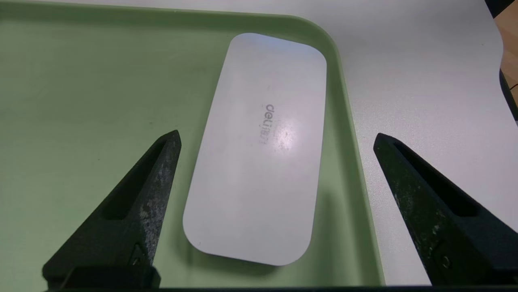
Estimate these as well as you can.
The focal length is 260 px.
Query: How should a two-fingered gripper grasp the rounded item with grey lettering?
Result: Gently, across its narrower width
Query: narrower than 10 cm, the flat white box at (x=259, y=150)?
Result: Yes
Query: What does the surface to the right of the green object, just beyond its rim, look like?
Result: Smooth and white
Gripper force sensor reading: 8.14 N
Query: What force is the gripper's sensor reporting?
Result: 8.14 N
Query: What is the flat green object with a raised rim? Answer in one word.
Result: Tray
